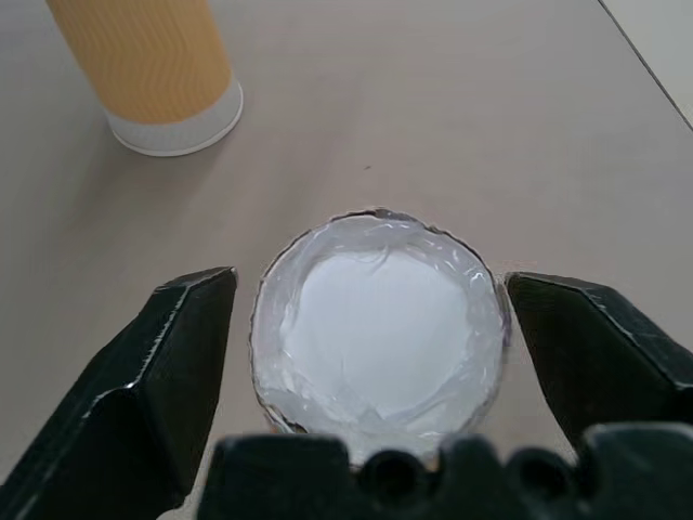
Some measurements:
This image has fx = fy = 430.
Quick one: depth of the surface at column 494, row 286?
About 8.8 cm.
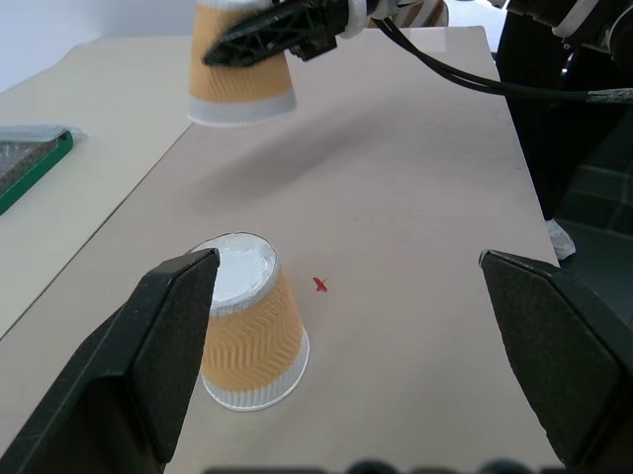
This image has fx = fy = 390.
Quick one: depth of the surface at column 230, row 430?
About 21.6 cm.
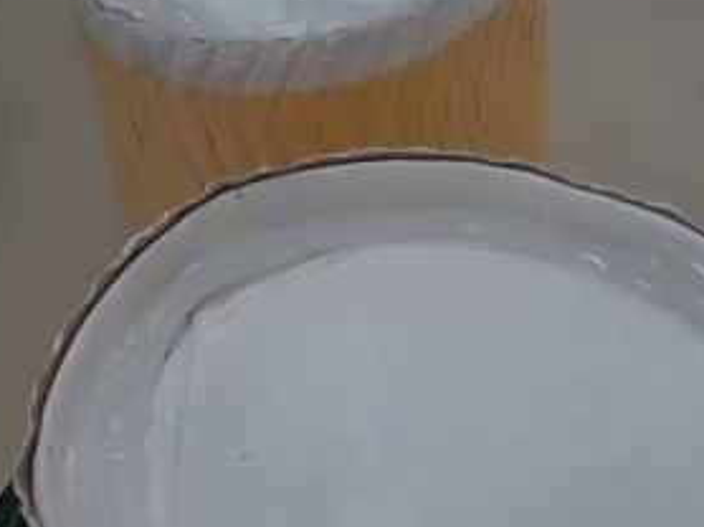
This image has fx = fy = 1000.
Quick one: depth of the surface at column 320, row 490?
About 6.8 cm.
